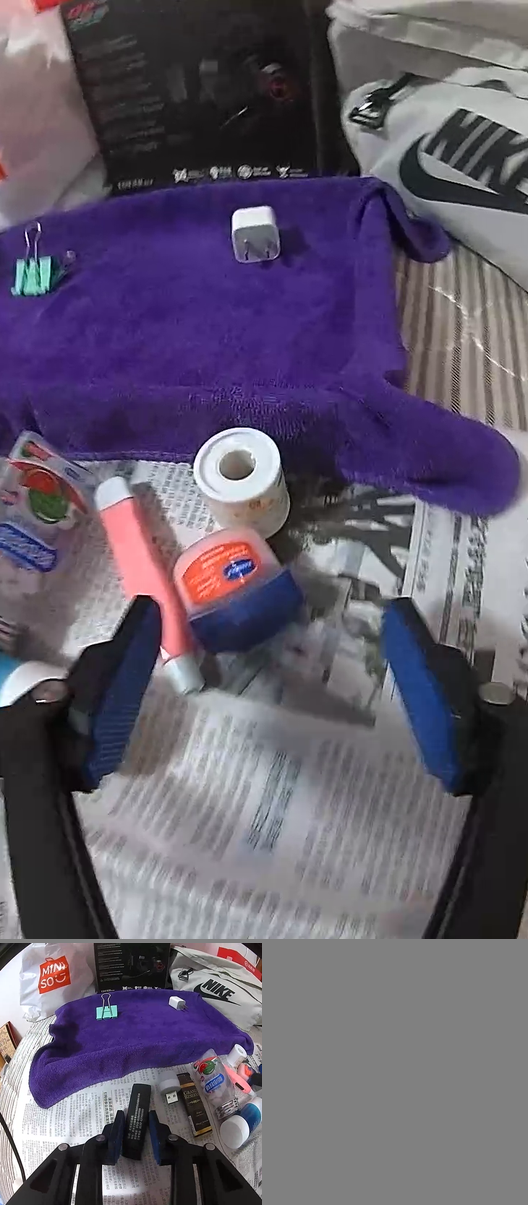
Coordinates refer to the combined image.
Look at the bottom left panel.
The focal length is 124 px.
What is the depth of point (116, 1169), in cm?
9.5
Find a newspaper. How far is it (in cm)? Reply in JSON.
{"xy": [89, 1104], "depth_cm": 13.2}
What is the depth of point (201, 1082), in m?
0.137
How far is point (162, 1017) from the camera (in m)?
0.216
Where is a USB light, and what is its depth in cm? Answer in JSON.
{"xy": [169, 1087], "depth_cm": 12.3}
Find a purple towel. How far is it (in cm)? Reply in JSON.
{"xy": [138, 1040], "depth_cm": 17.9}
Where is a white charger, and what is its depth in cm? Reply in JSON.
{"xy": [176, 1003], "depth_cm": 22.9}
